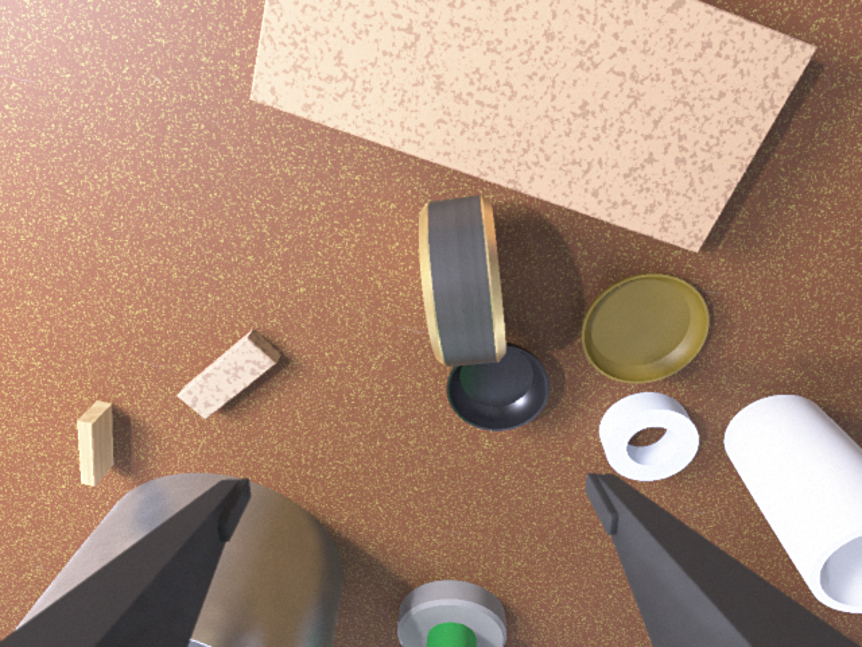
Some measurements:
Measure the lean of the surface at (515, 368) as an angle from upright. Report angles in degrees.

90°

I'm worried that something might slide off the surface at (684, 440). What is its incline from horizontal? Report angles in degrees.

1°

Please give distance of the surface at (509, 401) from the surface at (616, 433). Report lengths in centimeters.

7 cm

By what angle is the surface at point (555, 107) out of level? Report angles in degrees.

0°

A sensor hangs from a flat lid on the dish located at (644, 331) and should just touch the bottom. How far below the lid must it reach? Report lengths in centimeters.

1 cm

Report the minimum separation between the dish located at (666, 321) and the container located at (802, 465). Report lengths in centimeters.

6 cm

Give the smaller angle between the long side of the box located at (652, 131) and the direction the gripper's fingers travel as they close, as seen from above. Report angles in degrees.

18°

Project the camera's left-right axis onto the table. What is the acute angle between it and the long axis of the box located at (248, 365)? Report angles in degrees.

40°

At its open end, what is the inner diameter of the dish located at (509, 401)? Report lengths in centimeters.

6 cm

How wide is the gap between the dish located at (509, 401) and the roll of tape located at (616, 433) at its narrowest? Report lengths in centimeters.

5 cm

